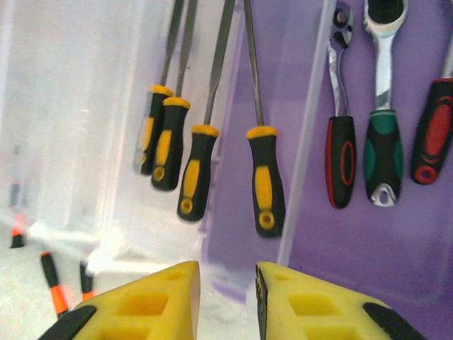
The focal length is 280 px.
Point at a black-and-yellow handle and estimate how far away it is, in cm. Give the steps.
Pixel: (270, 208)
Edges: (261, 126), (272, 236)
Apparent size = sqrt((272 - 261)^2 + (236 - 126)^2) = 111 px
True size: about 6.0 cm
Distance = focal length * true size / apparent size = 280 * 6.0 / 111 = 15.1 cm
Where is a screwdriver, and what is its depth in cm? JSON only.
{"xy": [194, 191], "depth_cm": 16.8}
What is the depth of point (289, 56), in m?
0.23
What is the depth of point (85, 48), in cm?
34.1
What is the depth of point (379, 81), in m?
0.19
